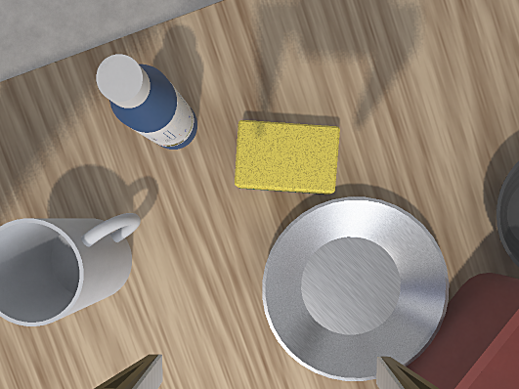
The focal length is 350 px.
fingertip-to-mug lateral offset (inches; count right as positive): -8.3
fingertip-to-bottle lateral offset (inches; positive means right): -3.3
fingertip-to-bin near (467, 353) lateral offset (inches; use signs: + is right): 6.0
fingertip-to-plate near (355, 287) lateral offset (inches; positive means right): 3.2
